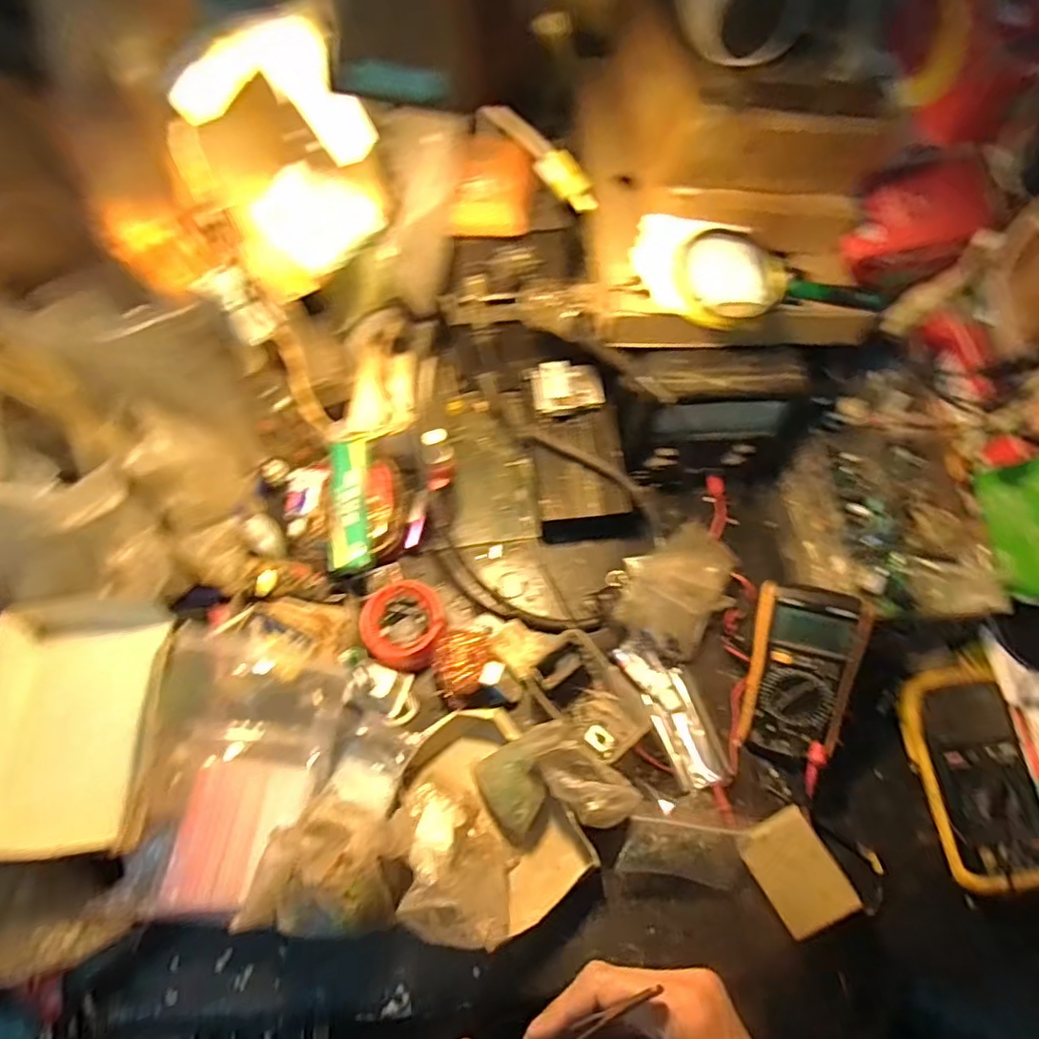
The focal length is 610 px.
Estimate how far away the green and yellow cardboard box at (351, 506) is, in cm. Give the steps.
Opposite edges: (351, 438), (351, 573)
Physical size ≈ 14.2 cm
Size in the image = 573 − 438 = 135 px
Distance = focal length × physical size / size in the image = 610 × 14.2 / 135 = 64.2 cm
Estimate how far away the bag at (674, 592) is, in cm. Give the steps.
Opposite edges: (700, 524), (633, 636)
Physical size ≈ 13.7 cm
Size in the image = √((700 − 633)² + (636 − 524)²) = 131 px
Distance = focal length × physical size / size in the image = 610 × 13.7 / 131 = 63.8 cm
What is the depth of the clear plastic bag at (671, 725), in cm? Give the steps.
Opposite edges: (635, 640), (715, 788)
Physical size ≈ 16.9 cm
Size in the image = √((715 − 635)² + (788 − 640)²) = 168 px
Distance = focal length × physical size / size in the image = 610 × 16.9 / 168 = 61.4 cm
